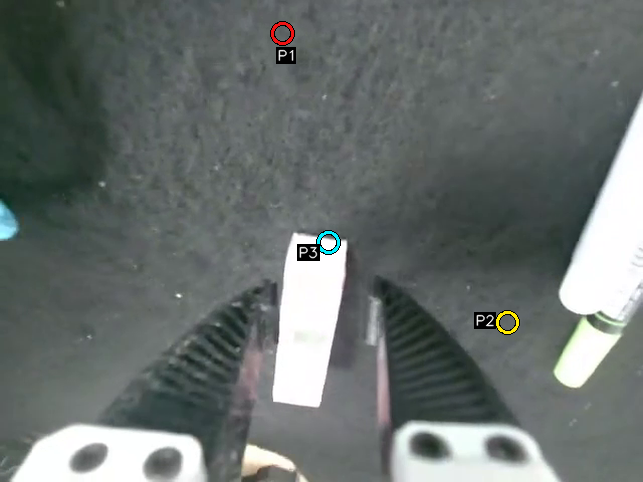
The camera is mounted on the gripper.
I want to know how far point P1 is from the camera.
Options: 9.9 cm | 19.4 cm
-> 9.9 cm
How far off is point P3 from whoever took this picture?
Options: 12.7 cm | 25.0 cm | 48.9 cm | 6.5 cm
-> 12.7 cm
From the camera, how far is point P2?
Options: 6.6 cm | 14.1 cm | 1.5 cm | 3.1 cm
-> 14.1 cm
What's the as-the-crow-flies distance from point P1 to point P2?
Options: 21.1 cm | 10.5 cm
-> 10.5 cm
